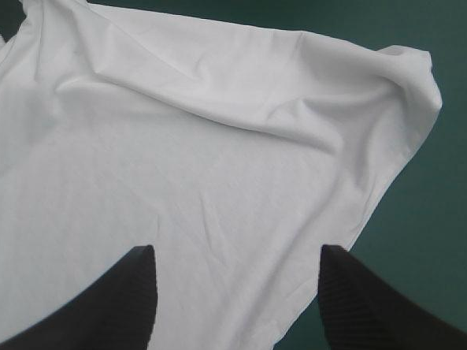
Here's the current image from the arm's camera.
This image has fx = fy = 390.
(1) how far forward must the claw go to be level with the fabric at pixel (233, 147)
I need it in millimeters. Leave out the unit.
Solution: 267
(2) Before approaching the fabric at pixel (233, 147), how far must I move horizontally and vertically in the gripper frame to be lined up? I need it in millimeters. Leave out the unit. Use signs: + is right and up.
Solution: [1, -42]
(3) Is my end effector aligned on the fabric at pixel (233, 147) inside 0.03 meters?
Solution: no
